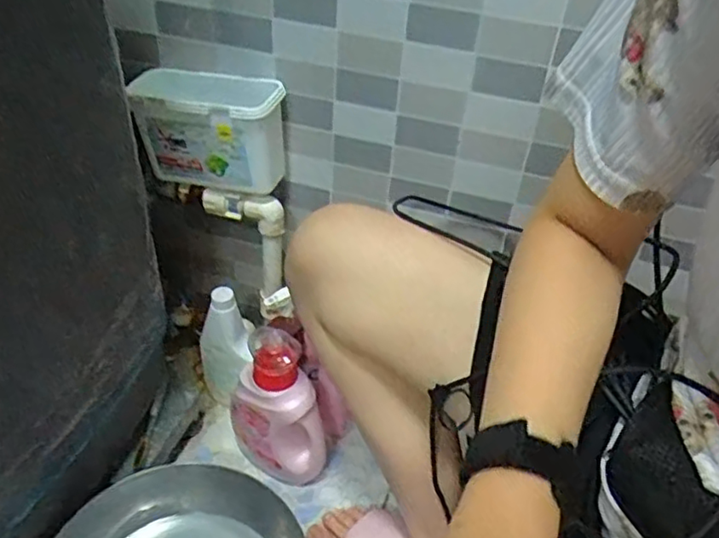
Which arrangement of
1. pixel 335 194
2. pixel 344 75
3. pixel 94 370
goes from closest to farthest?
pixel 94 370
pixel 344 75
pixel 335 194

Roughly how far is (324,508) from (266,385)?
8.49 inches

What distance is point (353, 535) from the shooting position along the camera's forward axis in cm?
75.9

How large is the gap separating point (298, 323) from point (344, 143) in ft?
0.780

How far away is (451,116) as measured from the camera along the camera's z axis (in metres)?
0.696

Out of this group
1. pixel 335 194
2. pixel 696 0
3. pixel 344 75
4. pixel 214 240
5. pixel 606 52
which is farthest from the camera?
pixel 214 240

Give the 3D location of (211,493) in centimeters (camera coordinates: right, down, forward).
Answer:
(-16.9, 25.7, 71.8)

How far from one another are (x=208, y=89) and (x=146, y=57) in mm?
134

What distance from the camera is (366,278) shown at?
58.2 centimetres

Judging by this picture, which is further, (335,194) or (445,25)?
(335,194)

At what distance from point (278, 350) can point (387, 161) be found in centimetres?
26.0

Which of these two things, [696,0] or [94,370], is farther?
[94,370]

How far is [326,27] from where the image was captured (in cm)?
68.1

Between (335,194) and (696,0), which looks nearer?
(696,0)

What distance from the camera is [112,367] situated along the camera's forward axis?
0.670 meters

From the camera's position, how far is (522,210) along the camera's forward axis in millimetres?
731

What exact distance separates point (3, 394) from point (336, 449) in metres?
0.449

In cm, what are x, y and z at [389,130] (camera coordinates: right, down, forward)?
(3.5, -16.2, 73.6)

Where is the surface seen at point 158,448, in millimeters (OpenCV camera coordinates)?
(-260, 233, 816)

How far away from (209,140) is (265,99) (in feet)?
0.272

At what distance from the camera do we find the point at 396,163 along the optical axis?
75.8cm

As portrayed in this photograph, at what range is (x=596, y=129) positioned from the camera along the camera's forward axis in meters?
0.356

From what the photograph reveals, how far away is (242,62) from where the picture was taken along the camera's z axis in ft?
2.414
